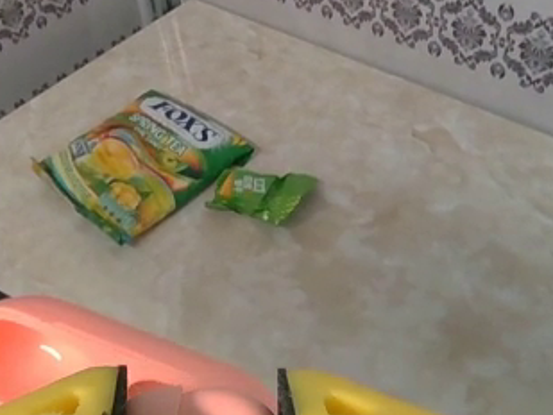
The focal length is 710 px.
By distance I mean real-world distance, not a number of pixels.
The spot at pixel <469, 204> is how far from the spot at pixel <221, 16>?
around 37.6 centimetres
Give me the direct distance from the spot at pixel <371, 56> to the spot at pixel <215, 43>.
around 17.1 centimetres
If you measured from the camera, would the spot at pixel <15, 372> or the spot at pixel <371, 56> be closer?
the spot at pixel <15, 372>
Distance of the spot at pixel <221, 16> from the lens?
around 78.5 centimetres
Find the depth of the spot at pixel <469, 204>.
around 55.7 centimetres
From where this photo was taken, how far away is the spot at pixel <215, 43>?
around 74.7 centimetres
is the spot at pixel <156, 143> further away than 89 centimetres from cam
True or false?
false
